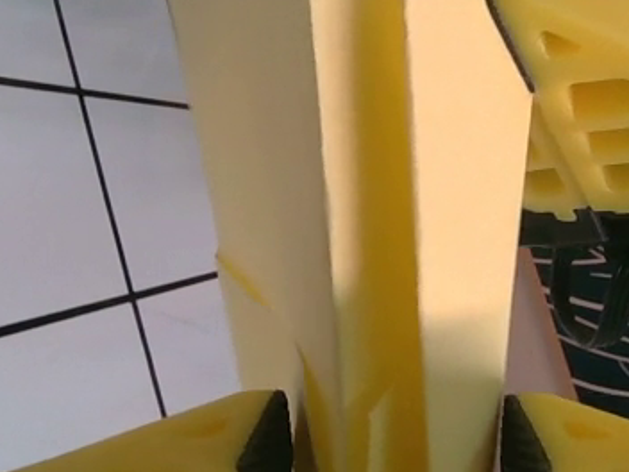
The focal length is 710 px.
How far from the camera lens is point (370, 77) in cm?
7.7

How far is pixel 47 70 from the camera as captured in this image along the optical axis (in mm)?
326

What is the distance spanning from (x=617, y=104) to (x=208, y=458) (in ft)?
0.25

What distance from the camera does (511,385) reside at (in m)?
0.73

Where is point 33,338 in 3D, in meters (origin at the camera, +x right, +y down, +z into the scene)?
(-0.106, 0.038, 0.284)

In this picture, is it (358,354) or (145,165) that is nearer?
(358,354)

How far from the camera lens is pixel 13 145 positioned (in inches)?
11.72

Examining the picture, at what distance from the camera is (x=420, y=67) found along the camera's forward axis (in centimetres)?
7.7

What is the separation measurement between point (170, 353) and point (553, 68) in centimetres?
28.6

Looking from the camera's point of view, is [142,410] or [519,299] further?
[519,299]

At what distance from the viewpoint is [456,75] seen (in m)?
0.08

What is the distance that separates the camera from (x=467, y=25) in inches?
3.27

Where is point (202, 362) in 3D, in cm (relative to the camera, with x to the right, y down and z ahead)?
(-5.5, 6.3, 37.3)

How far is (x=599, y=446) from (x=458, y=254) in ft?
0.09

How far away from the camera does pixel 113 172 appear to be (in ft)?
1.15

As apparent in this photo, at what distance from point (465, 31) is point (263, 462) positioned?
5.4 cm

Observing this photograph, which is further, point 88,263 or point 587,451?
point 88,263
